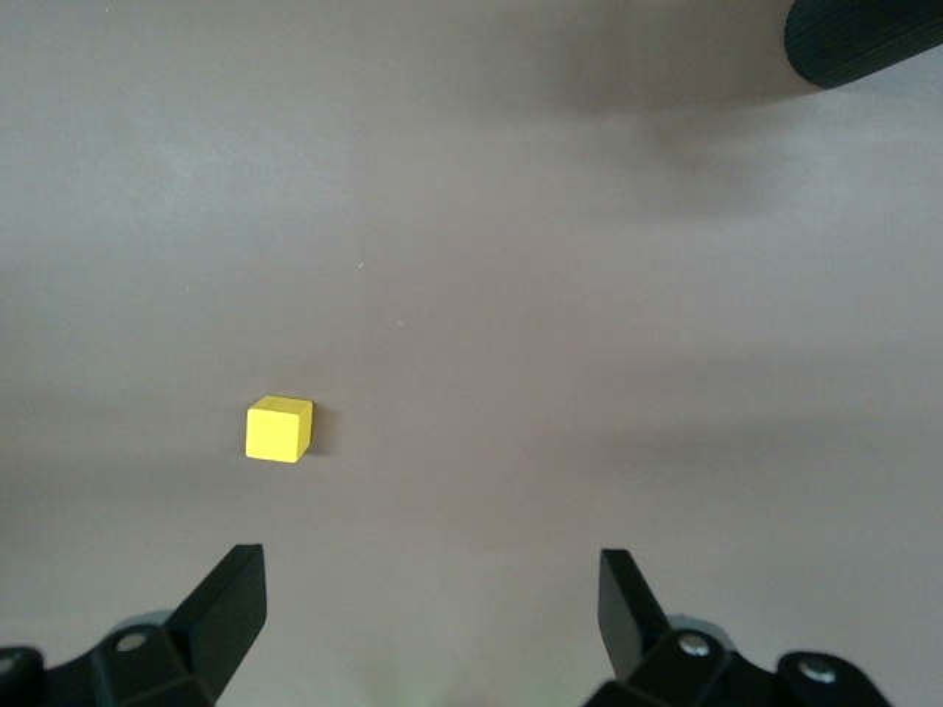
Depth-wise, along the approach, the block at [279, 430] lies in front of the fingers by 372 mm.
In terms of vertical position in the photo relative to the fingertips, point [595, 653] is further down.
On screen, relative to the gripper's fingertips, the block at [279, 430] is higher.
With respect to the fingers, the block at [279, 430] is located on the left.
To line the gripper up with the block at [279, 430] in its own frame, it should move 171 mm left and 54 mm down.
